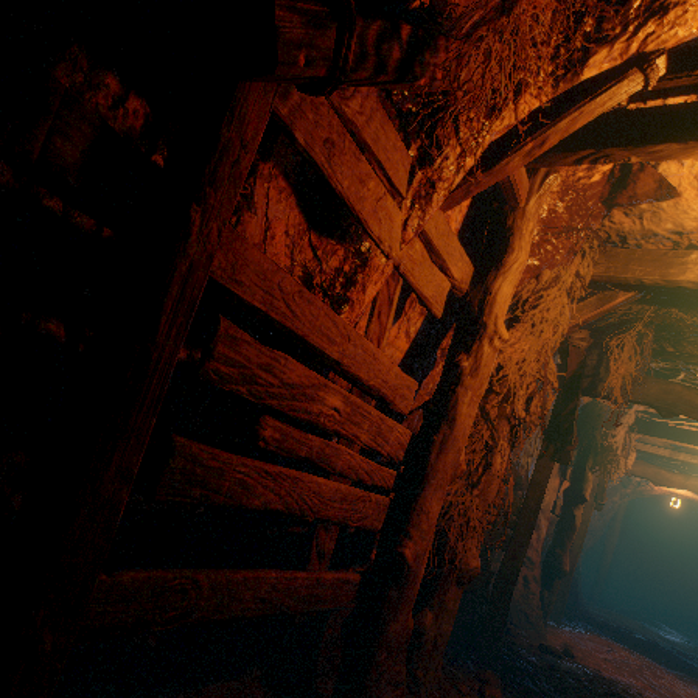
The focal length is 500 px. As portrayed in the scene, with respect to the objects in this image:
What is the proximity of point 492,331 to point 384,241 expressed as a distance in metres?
1.26

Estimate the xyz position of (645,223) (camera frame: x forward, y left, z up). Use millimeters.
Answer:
(4831, -2574, 1074)

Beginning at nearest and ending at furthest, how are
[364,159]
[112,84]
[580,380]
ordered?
[112,84] → [364,159] → [580,380]

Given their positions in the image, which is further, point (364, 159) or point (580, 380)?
point (580, 380)

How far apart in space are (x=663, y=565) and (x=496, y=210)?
24114 mm

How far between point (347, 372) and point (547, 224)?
2813 mm

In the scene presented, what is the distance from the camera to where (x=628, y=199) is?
179 inches

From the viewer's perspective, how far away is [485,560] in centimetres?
714

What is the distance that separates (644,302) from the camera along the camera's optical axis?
5.63 meters

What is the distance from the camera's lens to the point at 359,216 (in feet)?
8.34

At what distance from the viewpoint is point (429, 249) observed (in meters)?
3.25

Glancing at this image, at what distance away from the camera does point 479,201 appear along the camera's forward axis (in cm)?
414

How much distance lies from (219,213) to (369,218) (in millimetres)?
1164

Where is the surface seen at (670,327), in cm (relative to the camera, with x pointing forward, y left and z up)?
(587, -344, 20)

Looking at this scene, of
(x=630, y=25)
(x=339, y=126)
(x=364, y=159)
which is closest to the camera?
(x=339, y=126)

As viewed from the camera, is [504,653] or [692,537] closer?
[504,653]

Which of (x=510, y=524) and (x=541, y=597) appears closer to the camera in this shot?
(x=510, y=524)

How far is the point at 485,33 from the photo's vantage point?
220 cm

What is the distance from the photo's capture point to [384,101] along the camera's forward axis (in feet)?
9.05

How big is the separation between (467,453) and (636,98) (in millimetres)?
2635

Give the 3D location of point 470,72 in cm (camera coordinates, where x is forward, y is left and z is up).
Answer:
(244, -52, 123)

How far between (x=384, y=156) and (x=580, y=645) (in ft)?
33.0

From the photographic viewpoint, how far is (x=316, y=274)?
2628 mm
